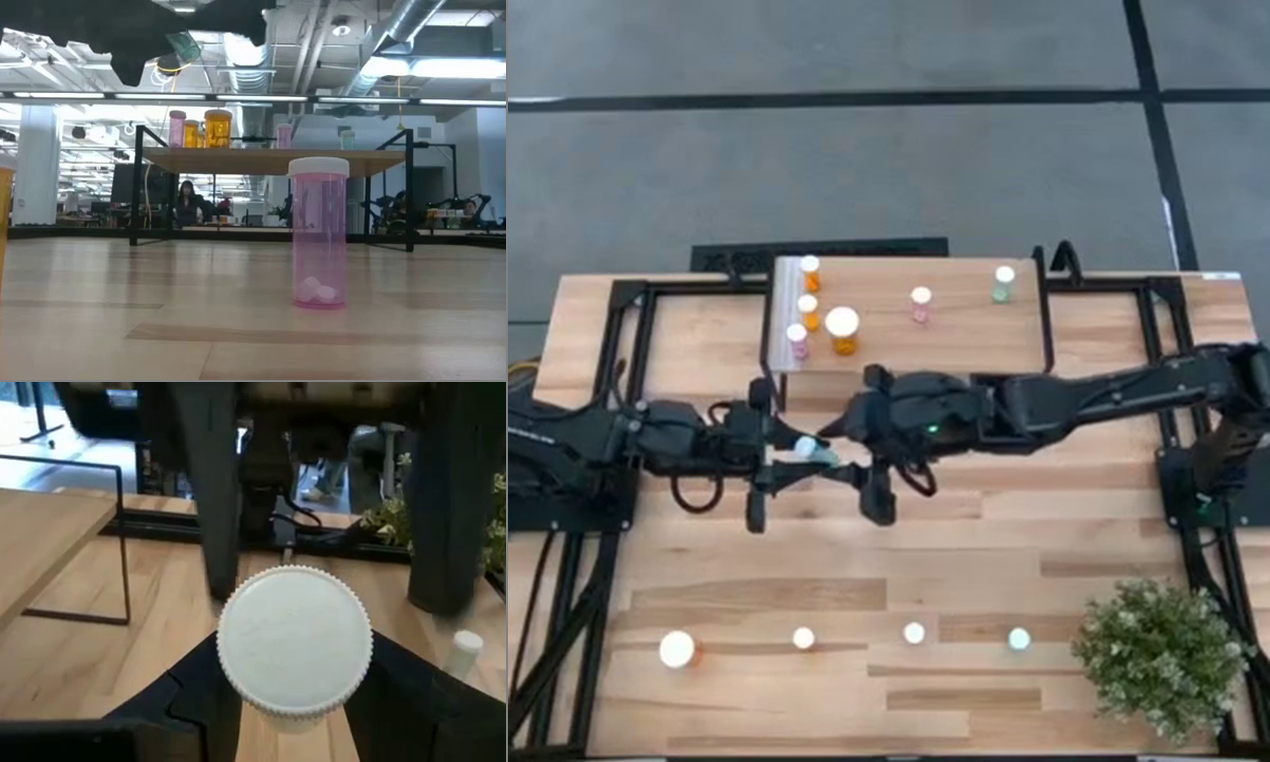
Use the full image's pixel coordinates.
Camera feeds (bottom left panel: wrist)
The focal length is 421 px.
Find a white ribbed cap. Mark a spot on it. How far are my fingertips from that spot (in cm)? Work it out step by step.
Where the fingertips would meet: pixel (288, 638), depth ~ 11.0 cm
White ribbed cap: pixel (295, 641), depth ~ 7.1 cm
Ahead = object depth - fingertip depth = 7.1 - 11.0 = -3.9 cm
Right of the fingertips ~ -0.2 cm
Down from the fingertips ~ -0.6 cm
Total distance = sqrt(ahead**2 + right**2 + down**2) = sqrt((-3.9)**2 + (-0.2)**2 + (-0.6)**2) = 4.0 cm
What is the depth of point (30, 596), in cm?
27.3
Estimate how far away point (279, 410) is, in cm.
14.1
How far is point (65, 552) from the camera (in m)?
0.315
